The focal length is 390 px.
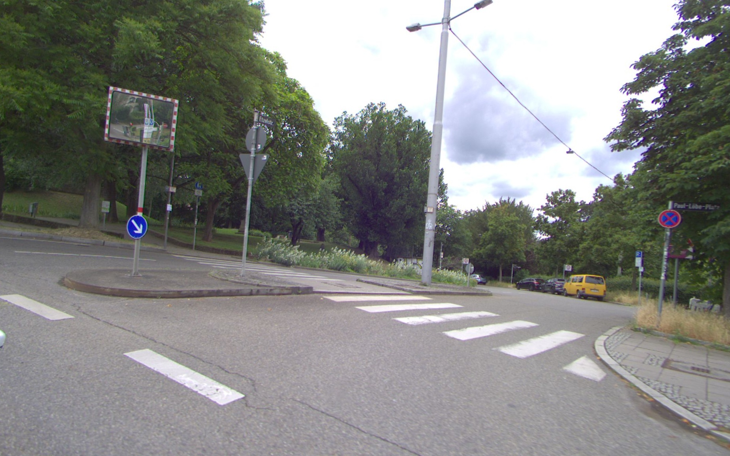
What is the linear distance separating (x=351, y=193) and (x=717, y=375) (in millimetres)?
35473

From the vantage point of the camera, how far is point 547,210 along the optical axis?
42428 mm

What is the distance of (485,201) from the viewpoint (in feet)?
218

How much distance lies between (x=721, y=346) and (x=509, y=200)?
199ft

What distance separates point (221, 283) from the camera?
26.1 feet

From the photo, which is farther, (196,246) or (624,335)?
(196,246)

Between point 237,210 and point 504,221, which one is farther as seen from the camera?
point 504,221

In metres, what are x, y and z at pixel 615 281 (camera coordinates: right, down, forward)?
(25.10, 5.16, 38.55)

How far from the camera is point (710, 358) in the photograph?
275 inches

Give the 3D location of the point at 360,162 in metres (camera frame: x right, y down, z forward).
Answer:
(-0.41, -5.35, 33.48)

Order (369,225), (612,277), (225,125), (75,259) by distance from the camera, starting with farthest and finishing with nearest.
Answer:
(612,277), (369,225), (225,125), (75,259)

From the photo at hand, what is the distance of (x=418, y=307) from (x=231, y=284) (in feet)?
13.9

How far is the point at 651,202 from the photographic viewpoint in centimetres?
955

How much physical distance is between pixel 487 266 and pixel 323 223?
40.8 m

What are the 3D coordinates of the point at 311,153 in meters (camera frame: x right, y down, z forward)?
(-2.81, -3.82, 20.91)

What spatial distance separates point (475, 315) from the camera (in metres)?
9.37

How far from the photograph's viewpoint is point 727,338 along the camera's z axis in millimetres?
8204

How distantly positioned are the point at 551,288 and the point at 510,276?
2730cm

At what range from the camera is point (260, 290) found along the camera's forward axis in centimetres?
777

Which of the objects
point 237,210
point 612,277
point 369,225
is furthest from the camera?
point 612,277

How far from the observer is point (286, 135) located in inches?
770

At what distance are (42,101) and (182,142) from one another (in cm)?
368
